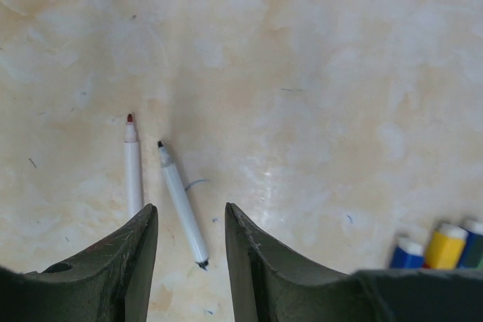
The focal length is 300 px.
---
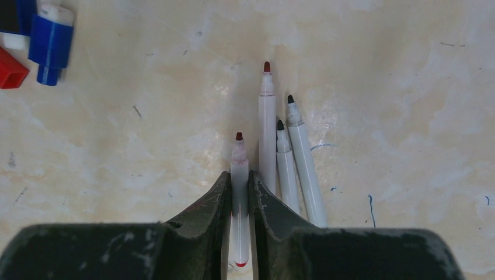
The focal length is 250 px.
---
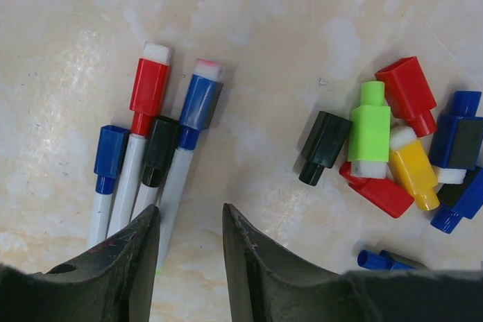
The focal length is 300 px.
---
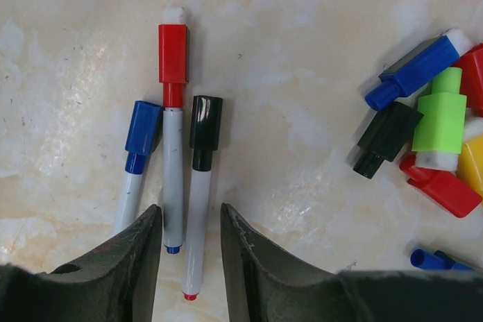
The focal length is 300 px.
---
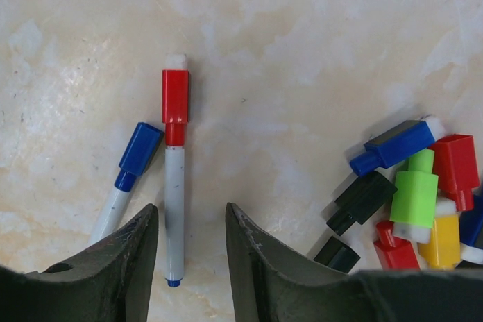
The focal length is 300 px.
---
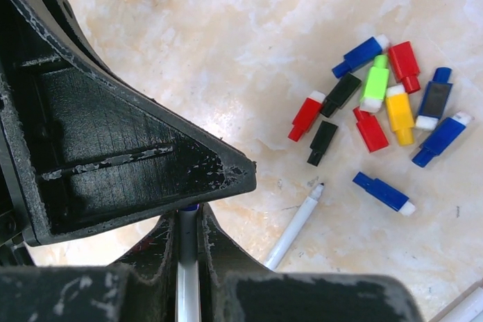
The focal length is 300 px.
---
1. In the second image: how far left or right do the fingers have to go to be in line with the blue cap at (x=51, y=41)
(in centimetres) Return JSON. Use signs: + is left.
{"left_cm": 9}
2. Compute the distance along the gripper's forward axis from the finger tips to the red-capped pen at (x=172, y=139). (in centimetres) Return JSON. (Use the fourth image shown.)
{"result_cm": 2}
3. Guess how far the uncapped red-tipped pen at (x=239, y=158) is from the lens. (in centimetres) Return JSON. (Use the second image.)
{"result_cm": 14}
